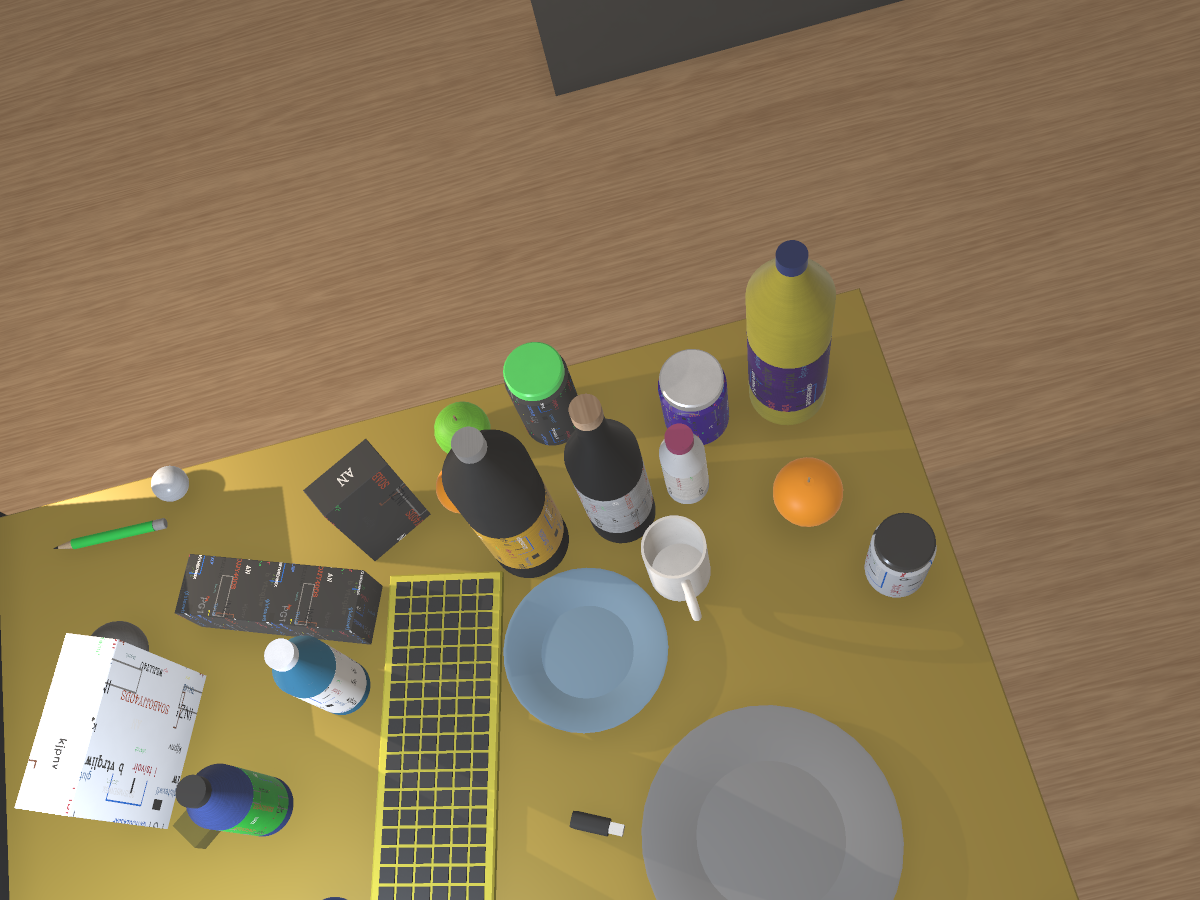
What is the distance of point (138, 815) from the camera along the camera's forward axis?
123.2 centimetres

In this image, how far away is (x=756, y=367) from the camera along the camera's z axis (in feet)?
4.142

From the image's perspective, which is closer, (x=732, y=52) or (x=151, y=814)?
(x=151, y=814)

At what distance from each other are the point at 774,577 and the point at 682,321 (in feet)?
2.990

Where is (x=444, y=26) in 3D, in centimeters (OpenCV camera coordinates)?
(-32.1, -87.3, 245.0)

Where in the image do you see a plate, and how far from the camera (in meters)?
[771, 813], 1.214 meters

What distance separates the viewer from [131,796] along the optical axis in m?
1.215

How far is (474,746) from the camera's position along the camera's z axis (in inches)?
49.81

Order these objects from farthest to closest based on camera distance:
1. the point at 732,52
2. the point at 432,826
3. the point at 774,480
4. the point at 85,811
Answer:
the point at 732,52 → the point at 774,480 → the point at 432,826 → the point at 85,811

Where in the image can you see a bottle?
(684, 464)

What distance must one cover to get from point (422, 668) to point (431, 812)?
0.153m

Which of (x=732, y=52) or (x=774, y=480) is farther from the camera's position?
(x=732, y=52)

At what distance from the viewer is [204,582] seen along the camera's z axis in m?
1.316

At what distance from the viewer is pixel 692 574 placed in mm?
1225

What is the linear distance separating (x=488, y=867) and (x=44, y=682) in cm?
57.2

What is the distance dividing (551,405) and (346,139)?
131.5cm

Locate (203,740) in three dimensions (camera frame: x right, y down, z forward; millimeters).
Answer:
(-442, 324, 1324)

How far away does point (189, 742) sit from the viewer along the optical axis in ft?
4.349

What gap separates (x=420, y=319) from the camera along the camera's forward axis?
220.9cm
